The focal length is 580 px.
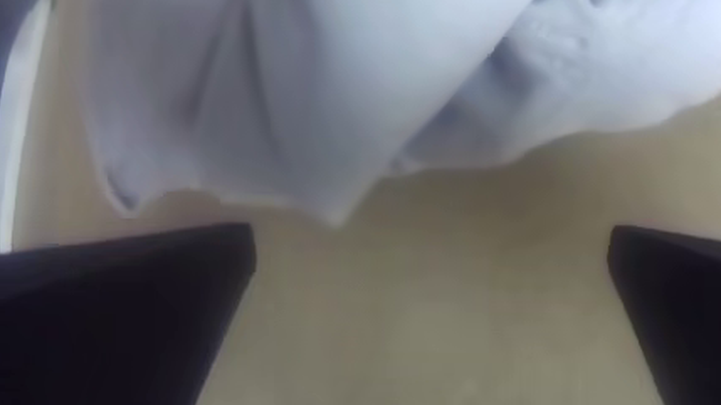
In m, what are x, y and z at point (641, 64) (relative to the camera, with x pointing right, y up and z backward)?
(0.052, 0.025, -0.097)

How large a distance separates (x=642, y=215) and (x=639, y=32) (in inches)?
2.34

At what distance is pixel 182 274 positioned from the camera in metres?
0.088

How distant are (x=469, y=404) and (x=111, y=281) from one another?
12.8cm

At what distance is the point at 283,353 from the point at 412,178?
0.313 ft

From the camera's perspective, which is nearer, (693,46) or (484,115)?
(693,46)

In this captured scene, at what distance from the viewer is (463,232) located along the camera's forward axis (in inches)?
6.98

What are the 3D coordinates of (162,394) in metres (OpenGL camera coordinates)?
(-0.031, -0.031, -0.083)

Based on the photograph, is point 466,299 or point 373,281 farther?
point 373,281

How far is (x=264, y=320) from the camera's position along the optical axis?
24.3 centimetres

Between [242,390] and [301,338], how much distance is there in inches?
2.04

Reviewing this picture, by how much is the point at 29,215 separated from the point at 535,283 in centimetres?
58.9

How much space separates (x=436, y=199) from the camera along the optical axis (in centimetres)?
18.6

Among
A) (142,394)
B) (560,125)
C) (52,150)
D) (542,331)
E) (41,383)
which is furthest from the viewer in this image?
(52,150)

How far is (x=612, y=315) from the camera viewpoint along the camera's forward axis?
14.0 centimetres

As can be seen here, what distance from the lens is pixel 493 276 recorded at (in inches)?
6.61

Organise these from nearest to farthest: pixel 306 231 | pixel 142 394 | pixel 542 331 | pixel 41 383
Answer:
pixel 41 383 < pixel 142 394 < pixel 542 331 < pixel 306 231

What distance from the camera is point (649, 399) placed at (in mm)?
130

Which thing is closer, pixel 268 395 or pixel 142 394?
pixel 142 394

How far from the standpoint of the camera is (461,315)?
6.86 inches

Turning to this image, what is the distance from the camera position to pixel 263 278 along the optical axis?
0.247 metres

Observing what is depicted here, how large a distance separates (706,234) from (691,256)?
2.33 inches

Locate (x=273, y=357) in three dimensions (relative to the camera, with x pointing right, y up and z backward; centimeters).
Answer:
(-3.8, -6.6, -23.7)
